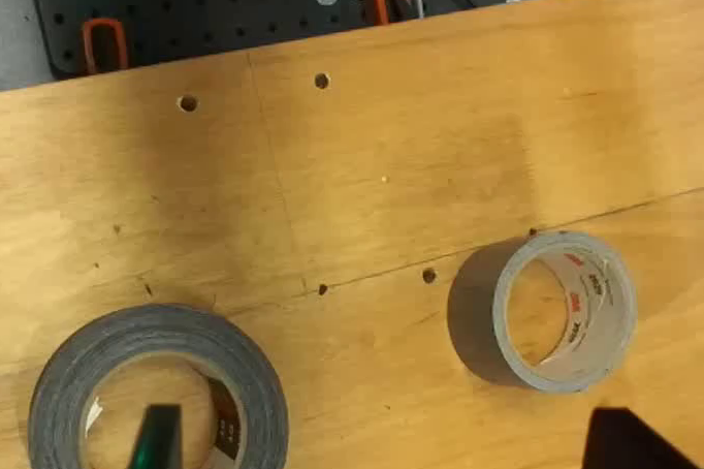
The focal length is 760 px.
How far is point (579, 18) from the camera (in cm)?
48.7
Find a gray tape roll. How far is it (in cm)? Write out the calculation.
Location: (583, 261)
Edge pixels: (448, 312), (636, 312)
Apparent size = 636 − 448 = 188 px
Physical size ≈ 10.6 cm
Distance = focal length × physical size ÷ apparent size = 760 × 10.6 ÷ 188 = 42.9 cm
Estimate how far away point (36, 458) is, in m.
0.353
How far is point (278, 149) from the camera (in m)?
0.433
